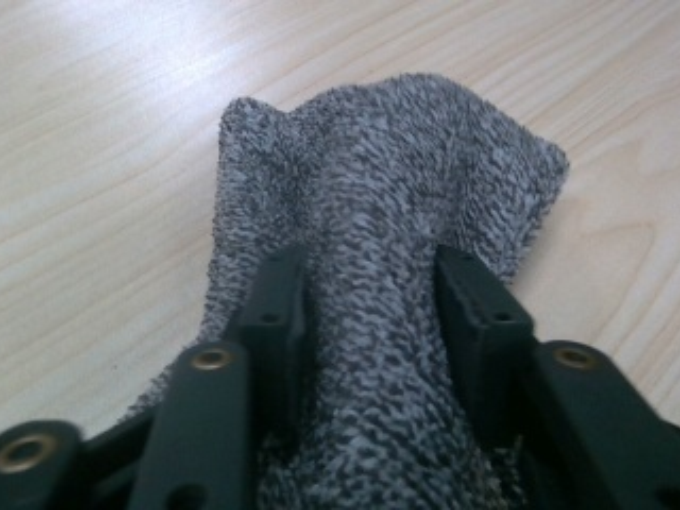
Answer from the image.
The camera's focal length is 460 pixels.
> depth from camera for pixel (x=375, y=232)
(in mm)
88 mm.
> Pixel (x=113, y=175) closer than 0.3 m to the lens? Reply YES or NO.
YES.
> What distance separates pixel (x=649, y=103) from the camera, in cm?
18.0 cm.
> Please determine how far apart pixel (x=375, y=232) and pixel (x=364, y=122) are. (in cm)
2.9 cm.
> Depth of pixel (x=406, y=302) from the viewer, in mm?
82 mm.
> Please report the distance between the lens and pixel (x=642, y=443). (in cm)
5.3 cm.
